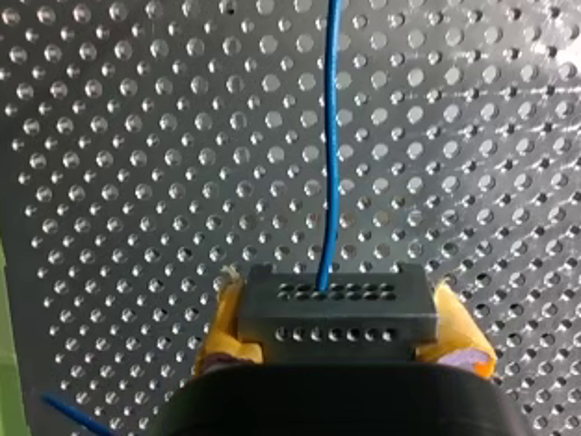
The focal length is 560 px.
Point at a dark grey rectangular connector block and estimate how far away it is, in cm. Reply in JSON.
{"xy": [359, 323], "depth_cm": 11.7}
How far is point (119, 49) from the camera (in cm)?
30.9
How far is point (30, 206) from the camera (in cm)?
33.9
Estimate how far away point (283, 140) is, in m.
0.318
